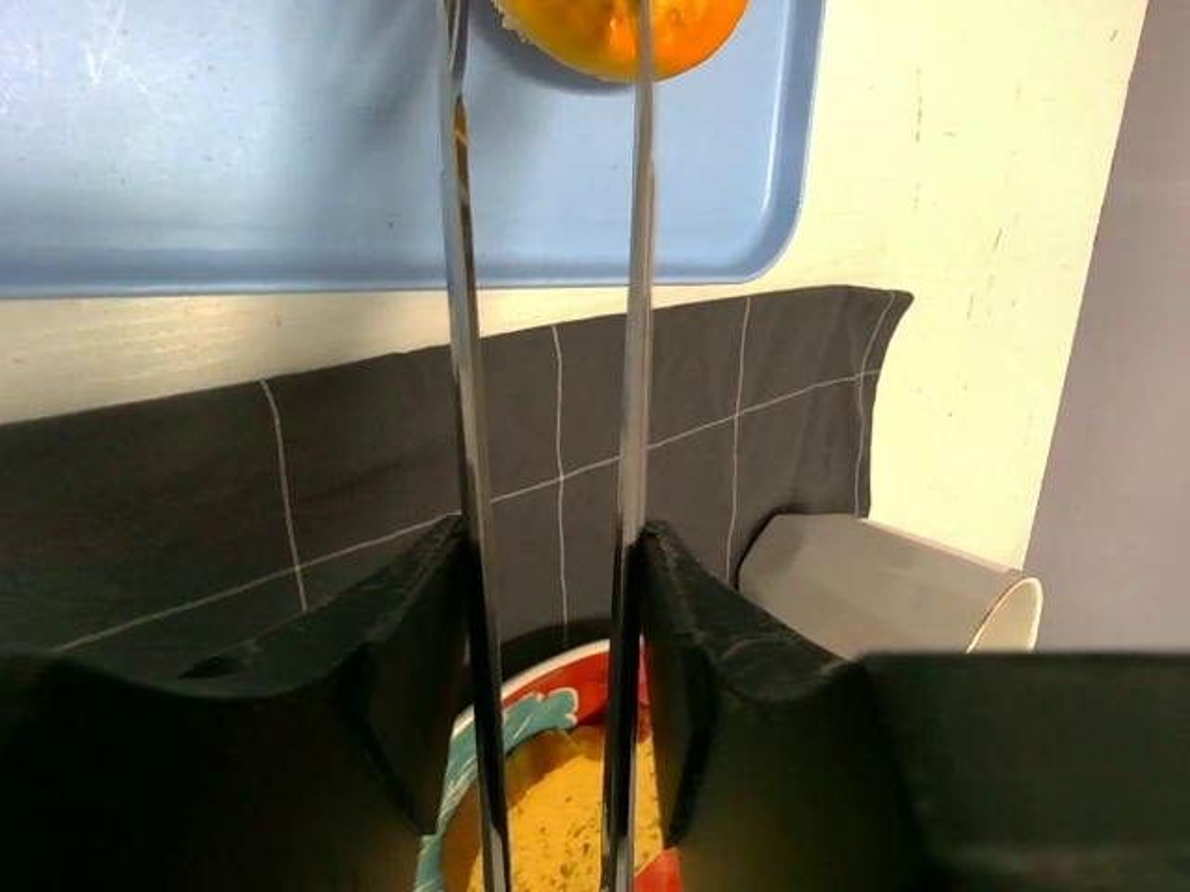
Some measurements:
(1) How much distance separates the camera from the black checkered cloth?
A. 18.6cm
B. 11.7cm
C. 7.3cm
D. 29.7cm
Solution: A
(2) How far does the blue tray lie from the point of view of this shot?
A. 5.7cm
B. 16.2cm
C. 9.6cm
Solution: B
